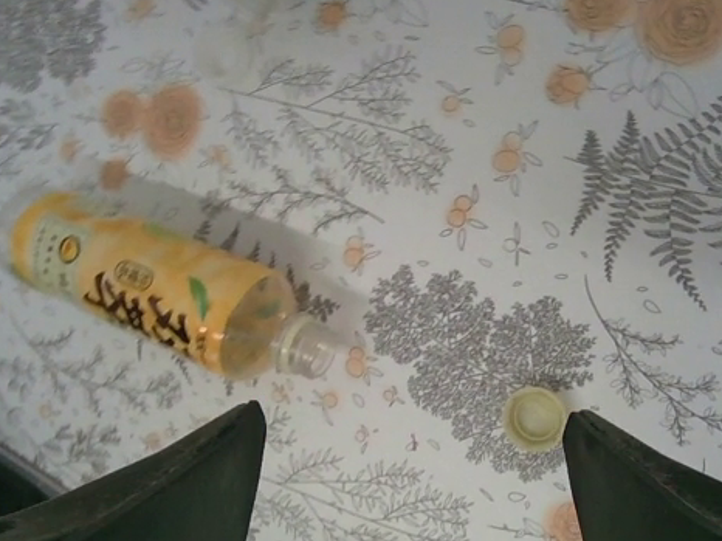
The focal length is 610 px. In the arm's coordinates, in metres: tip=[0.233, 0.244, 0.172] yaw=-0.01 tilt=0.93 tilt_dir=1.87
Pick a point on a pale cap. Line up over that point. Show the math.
Pale cap: pixel (536, 416)
Spot straight below the gripper: (540, 381)
Offset right in the picture: about -0.002 m
Offset up in the picture: about -0.017 m
Picture right, in the arm's axes = (cos(yaw), sin(yaw)) = (cos(-0.01), sin(-0.01)) = (1.000, -0.010)
Picture up, in the arm's axes = (-sin(yaw), cos(yaw)) = (0.010, 1.000)
Move = offset right * picture right + offset up * picture up = -0.002 * (1.000, -0.010) + (-0.017) * (0.010, 1.000) = (-0.002, -0.017) m
Target = tip + move = (0.233, 0.244) + (-0.002, -0.017) = (0.231, 0.227) m
Length of the move = sqrt((-0.002)^2 + (-0.017)^2) = 0.017 m
Lined up before the move (within 0.02 m)? 0.017 < 0.02, so yes
